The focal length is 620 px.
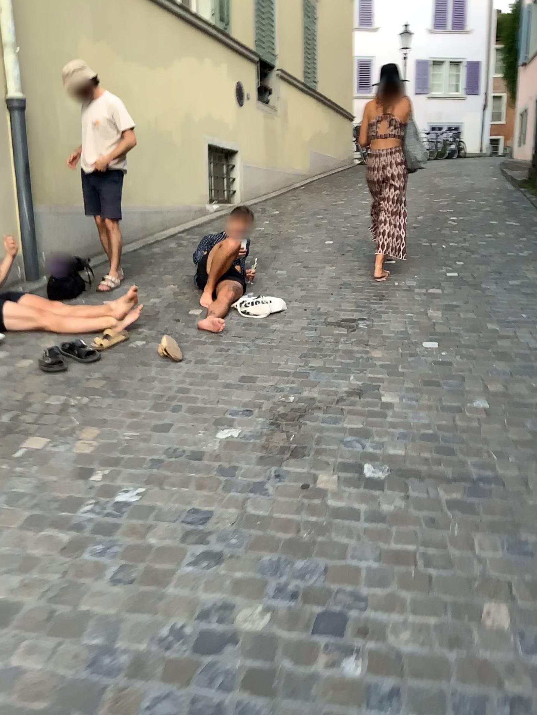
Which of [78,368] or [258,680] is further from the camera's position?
[78,368]

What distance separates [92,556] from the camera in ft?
6.27

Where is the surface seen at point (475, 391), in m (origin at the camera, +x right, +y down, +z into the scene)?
(1.01, 0.17, 3.01)

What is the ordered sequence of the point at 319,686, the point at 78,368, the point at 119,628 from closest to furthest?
1. the point at 319,686
2. the point at 119,628
3. the point at 78,368

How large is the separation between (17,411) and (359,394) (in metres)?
1.61

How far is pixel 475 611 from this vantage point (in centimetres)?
169

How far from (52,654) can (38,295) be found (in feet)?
10.2

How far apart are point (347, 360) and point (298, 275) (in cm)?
159

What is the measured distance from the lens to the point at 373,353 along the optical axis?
3498 mm

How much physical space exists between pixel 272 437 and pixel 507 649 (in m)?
1.26

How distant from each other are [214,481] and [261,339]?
158 centimetres

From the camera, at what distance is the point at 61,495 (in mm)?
2212

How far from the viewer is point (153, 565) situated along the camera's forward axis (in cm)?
187

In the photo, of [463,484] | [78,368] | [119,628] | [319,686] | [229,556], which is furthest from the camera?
[78,368]

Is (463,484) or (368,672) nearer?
(368,672)

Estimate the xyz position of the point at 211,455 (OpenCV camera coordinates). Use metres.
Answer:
(-0.23, 0.39, 2.47)

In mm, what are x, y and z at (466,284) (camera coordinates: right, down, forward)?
(1534, -566, 4758)

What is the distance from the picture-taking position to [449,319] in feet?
13.2

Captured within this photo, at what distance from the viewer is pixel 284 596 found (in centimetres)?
174

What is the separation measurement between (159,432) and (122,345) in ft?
3.91

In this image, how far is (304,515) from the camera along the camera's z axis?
2104 millimetres

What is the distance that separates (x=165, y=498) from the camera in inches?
86.5

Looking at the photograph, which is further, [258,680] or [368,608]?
[368,608]
